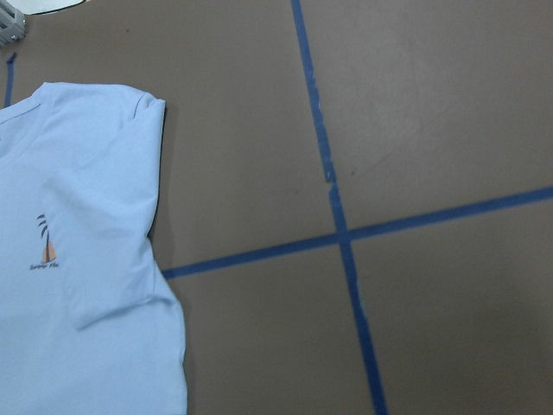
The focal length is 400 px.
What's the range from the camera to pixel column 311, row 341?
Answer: Roughly 13.0 inches.
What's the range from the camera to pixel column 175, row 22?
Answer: Roughly 19.2 inches.
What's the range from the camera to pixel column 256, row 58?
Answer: Roughly 17.2 inches.
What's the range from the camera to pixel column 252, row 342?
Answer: Roughly 13.6 inches.
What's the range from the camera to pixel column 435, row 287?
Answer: Roughly 12.5 inches.
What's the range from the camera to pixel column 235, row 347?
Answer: Roughly 13.7 inches.
